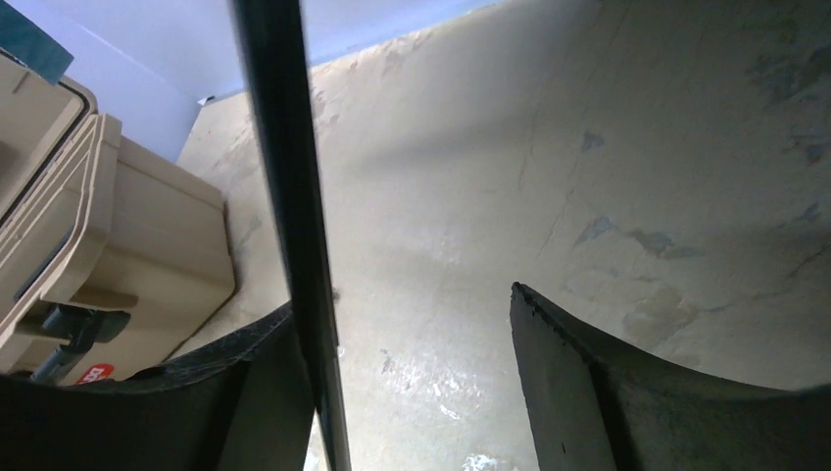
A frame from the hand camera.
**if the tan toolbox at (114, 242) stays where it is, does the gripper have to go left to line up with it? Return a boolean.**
True

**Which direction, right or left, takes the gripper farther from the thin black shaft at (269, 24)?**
Right.

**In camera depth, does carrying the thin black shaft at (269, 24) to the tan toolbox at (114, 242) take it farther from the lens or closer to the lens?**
Farther.

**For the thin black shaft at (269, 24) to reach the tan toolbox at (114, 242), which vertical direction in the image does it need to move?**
Down.

